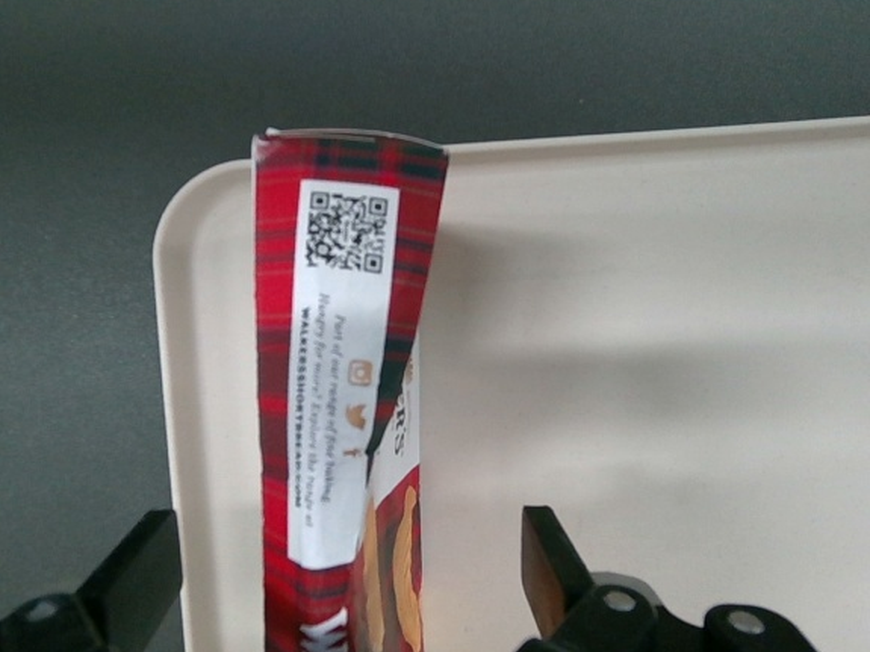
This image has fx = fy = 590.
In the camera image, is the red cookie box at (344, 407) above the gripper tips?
yes
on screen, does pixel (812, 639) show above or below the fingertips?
below
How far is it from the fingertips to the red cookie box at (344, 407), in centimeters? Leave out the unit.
7.3
